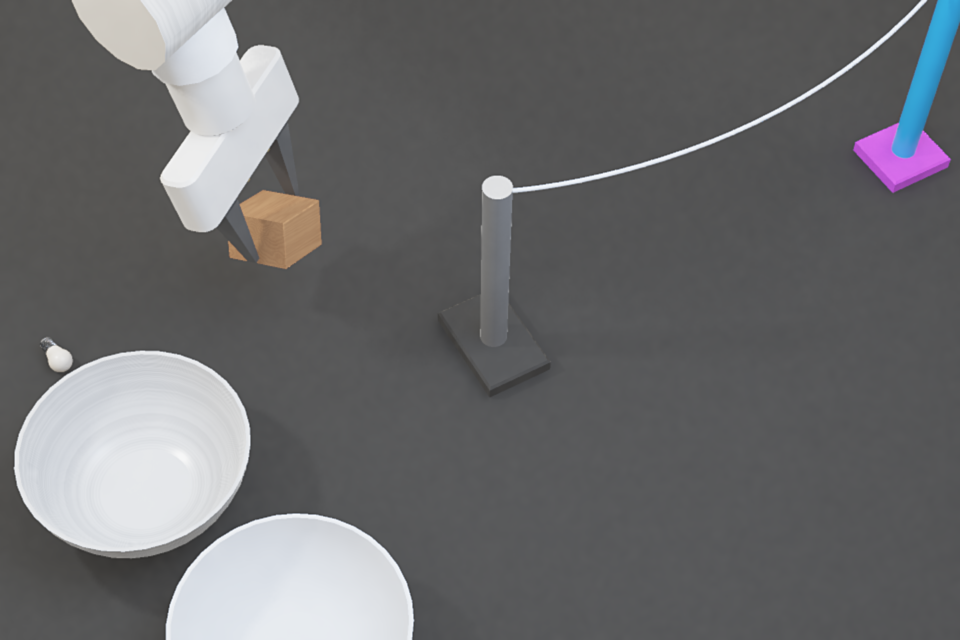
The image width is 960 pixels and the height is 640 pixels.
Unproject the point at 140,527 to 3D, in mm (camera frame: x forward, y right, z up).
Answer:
(1294, -271, -166)

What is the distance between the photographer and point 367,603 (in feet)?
4.072

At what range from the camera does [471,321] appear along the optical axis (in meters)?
1.402

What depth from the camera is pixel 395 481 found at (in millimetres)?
1326

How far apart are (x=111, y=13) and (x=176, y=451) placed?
0.380 meters

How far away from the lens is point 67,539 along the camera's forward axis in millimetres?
1215

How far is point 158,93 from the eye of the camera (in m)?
1.577

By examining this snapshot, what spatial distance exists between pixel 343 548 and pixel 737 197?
0.520m

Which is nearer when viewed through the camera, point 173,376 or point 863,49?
point 173,376

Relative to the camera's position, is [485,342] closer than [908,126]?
Yes

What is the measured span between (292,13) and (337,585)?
0.651m

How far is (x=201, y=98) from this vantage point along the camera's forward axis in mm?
1207

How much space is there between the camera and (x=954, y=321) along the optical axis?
1.425m

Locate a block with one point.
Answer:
(281,227)

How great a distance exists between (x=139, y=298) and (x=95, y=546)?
290 millimetres

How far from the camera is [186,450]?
1334 mm

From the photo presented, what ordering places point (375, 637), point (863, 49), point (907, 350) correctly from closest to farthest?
1. point (375, 637)
2. point (907, 350)
3. point (863, 49)

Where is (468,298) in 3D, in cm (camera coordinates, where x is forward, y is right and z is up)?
(143.5, -1.0, 1.9)

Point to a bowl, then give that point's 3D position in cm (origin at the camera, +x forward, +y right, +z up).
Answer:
(133, 454), at (133.4, -28.5, -11.1)
